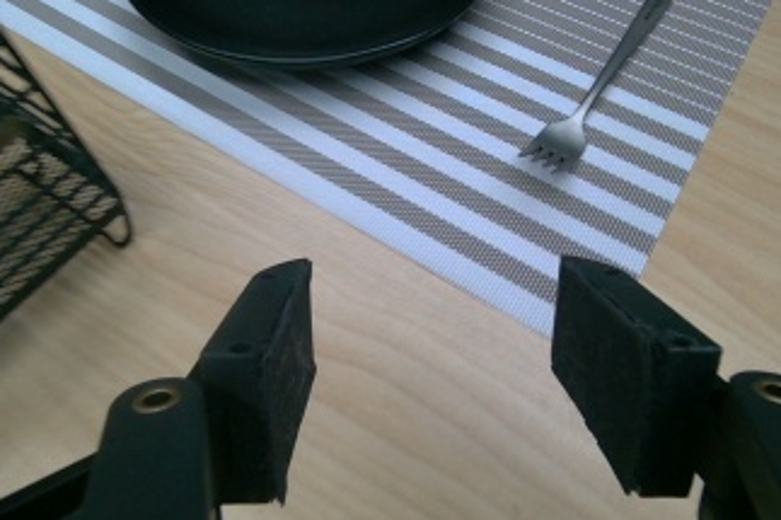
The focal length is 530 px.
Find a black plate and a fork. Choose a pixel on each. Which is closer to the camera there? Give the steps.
Black plate: pixel (262, 18), depth: about 28.4 cm
Fork: pixel (557, 146), depth: about 24.6 cm
Comparison: 24.6 < 28.4
Answer: fork
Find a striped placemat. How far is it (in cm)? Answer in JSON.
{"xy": [390, 136], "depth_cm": 25.9}
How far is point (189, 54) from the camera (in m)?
0.284
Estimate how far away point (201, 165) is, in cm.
24.9
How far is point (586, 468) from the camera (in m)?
0.191
